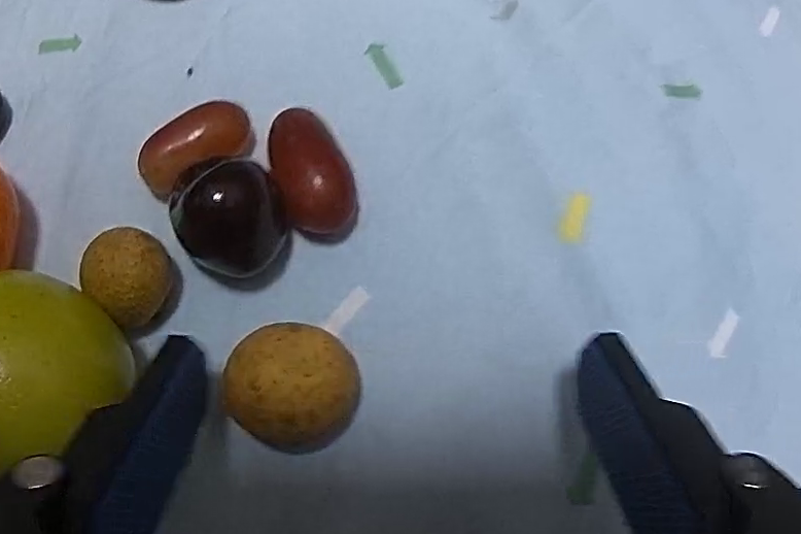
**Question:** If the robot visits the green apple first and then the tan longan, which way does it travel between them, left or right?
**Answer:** right

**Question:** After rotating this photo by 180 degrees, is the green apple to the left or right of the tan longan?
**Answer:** right

